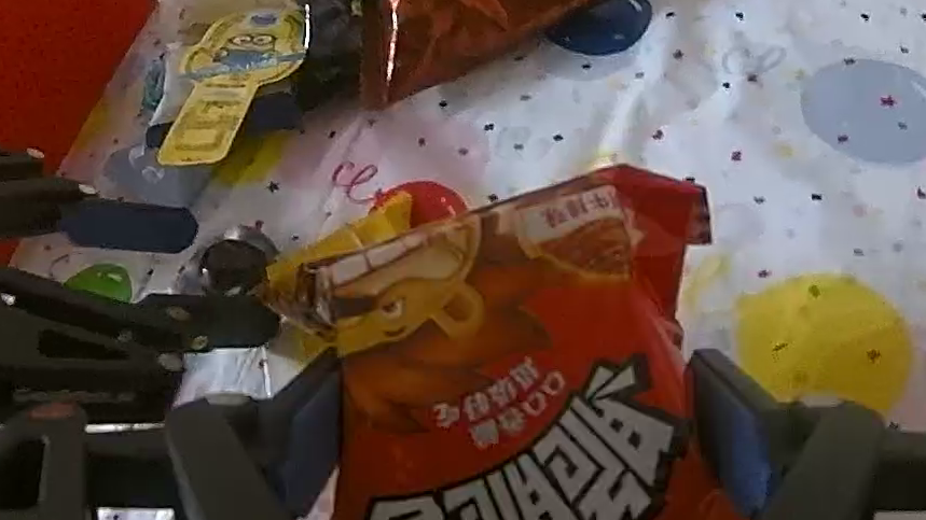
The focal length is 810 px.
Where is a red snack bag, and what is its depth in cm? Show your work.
Pixel: (517, 419)
Edges: (344, 408), (687, 376)
Size in the image = sqrt((687 - 344)^2 + (408 - 376)^2) = 344 px
True size ≈ 5.6 cm
Distance from the camera = focal length * true size / size in the image = 810 * 5.6 / 344 = 13.2 cm
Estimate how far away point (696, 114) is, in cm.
26.7
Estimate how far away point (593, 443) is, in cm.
12.0
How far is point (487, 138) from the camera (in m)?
0.29
